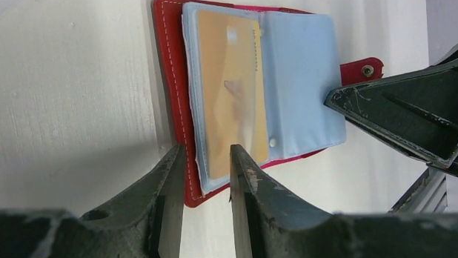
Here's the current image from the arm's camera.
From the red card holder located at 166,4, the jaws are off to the right as seen in the photo.
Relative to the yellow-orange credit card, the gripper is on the left.
